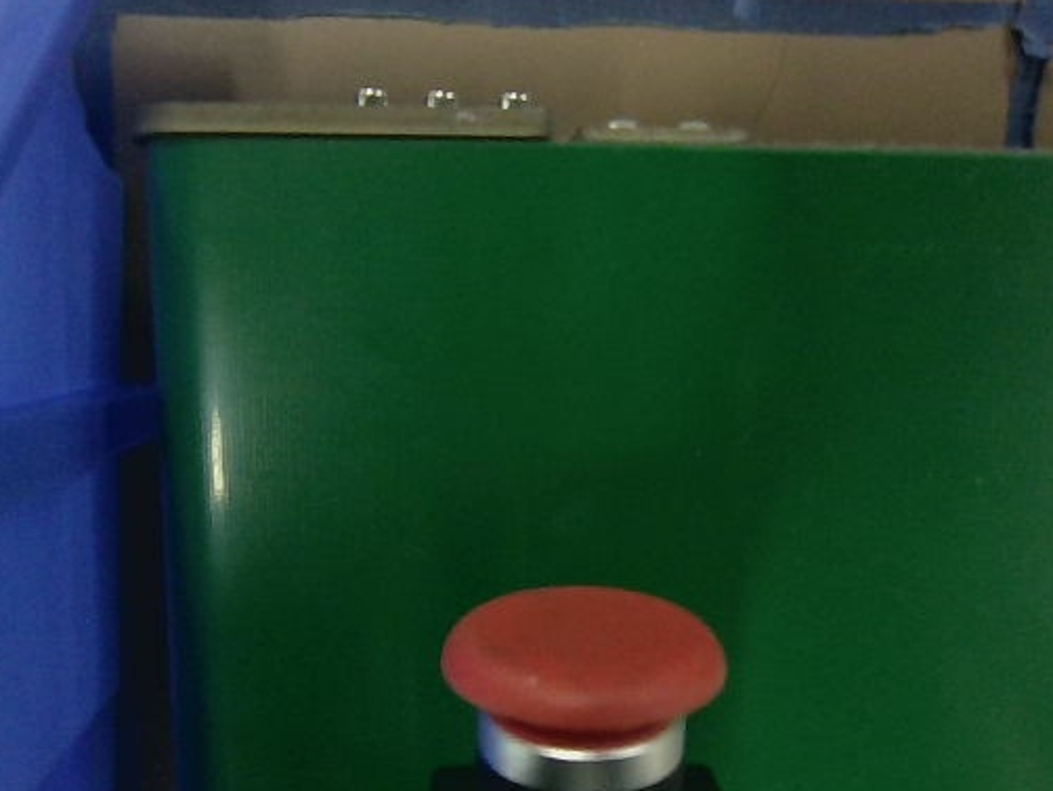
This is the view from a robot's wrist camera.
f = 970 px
The depth at the red button is 134 mm.
Measured along its longest side, the red button is about 40 mm.
